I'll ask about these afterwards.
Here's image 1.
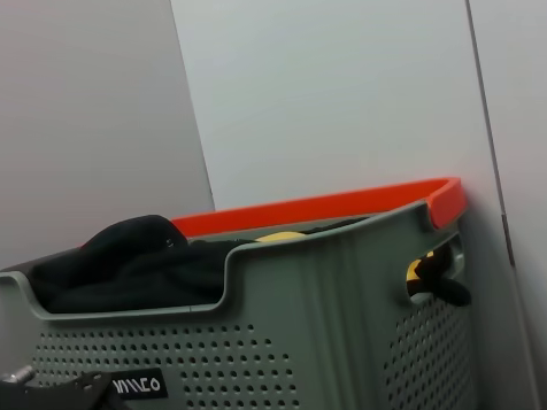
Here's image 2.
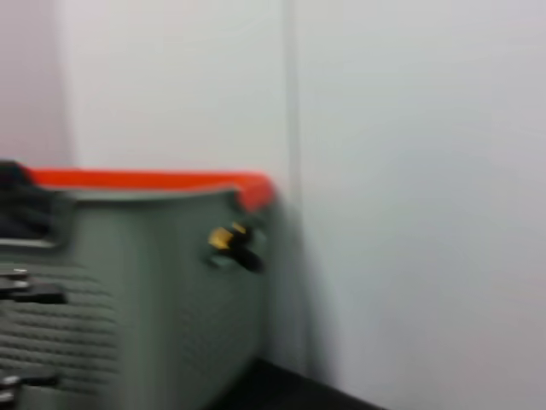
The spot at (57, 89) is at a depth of 0.745 m.
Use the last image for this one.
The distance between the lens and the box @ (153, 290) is 0.388 m.
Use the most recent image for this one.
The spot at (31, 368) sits 0.422 m from the camera.
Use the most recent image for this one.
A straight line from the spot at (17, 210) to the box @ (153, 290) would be 0.134 m long.
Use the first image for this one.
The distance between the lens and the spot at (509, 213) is 0.570 m.
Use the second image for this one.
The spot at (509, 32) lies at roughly 0.428 m from the camera.
